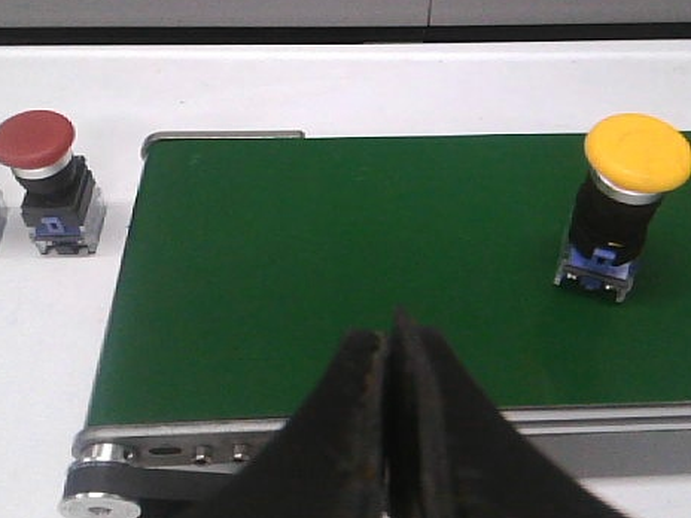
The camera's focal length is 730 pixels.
Question: what depth is the spot at pixel [434, 15] at
[A] 365 cm
[B] 52 cm
[C] 190 cm
[D] 99 cm
Answer: [B] 52 cm

Question: what depth is the spot at pixel [341, 115] at
[A] 77 cm
[B] 126 cm
[C] 48 cm
Answer: [C] 48 cm

Question: what depth is the spot at pixel [454, 384] at
[A] 9 cm
[B] 19 cm
Answer: [A] 9 cm

